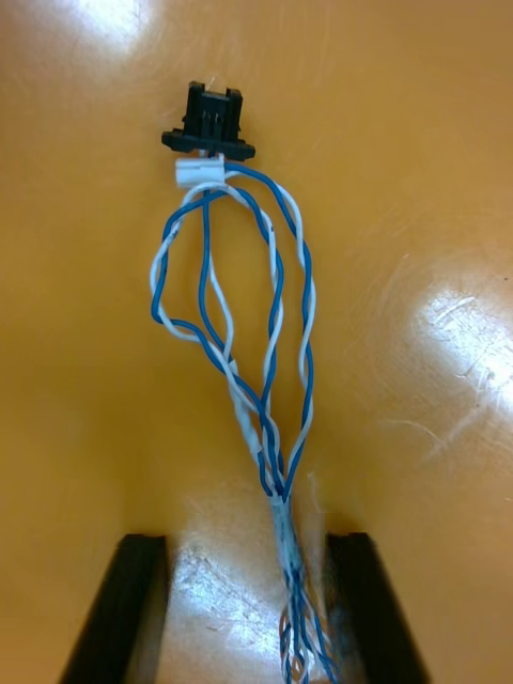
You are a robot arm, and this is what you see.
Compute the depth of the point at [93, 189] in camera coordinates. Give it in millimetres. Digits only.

79

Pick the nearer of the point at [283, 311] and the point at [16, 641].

point at [283, 311]

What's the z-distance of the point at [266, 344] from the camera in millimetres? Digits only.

88

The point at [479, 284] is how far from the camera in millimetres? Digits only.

85

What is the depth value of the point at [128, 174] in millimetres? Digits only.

79

